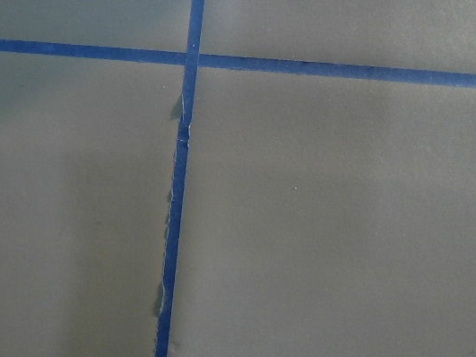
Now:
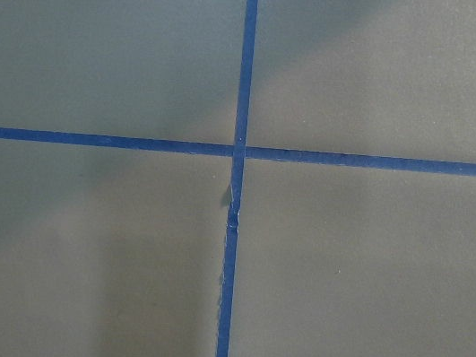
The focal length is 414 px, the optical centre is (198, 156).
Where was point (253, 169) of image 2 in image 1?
[206, 79]
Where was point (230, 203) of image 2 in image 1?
[181, 115]
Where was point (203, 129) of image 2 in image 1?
[154, 35]
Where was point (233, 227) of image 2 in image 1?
[184, 141]
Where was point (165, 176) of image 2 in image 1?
[111, 86]
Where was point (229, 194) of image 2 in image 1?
[180, 105]
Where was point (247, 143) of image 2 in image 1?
[201, 51]
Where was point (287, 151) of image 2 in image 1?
[243, 58]
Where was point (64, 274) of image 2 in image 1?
[3, 191]
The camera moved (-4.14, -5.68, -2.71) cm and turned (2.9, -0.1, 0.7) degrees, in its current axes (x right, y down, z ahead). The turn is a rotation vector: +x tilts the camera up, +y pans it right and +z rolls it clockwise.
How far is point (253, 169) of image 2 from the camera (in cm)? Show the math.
Same point in image 1: (206, 79)
Lens distortion: small
With the camera's turn undone = (206, 79) rotated by (-2.9, 0.1, -0.7) degrees = (206, 100)
Disparity in y = 100 − 169 = -69 px
Pixels from centre = 100 − 156 = -56 px
Depth = (focal length × move down − pixels from centre × move ahead) ÷ disparity = (414 × (-5.68) − (-56) × (-2.71)) ÷ (-69) = (-2351.52 − 151.76) ÷ (-69) = -2503.28 ÷ (-69) = 36.3 cm
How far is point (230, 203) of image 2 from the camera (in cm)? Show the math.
Same point in image 1: (181, 115)
Lens distortion: small
With the camera's turn undone = (181, 115) rotated by (-2.9, 0.1, -0.7) degrees = (181, 136)
Disparity in y = 136 − 203 = -67 px
Pixels from centre = 136 − 156 = -20 px
Depth = (focal length × move down − pixels from centre × move ahead) ÷ disparity = (414 × (-5.68) − (-20) × (-2.71)) ÷ (-67) = (-2351.52 − 54.2) ÷ (-67) = -2405.72 ÷ (-67) = 35.9 cm
